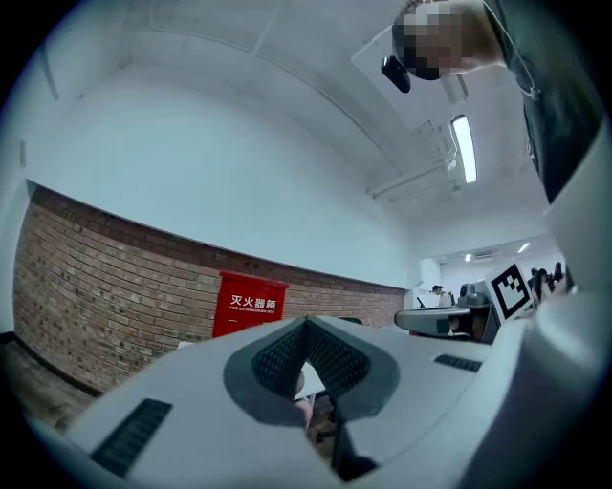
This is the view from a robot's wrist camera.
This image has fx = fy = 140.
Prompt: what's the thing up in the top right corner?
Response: It's a person in dark clothing with their face pixelated out.

Prompt: From this vantage point, how far off is the box at (250,307) (m)? Digits only.
Response: 0.64

Prompt: Which one is more distant from the lens: the spot at (294,133) or the spot at (430,280)?
Response: spot at (430,280)

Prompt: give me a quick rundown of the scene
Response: It's a fisheye view of an indoor room with white upper walls and brickwork along the lower part. A light-colored gripper with dark textured fingertips fills the bottom, with a red fire extinguisher box behind it. A person leans in at the upper right, and there's an office-like area with a desk in the background.

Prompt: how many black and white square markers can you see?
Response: Just one.

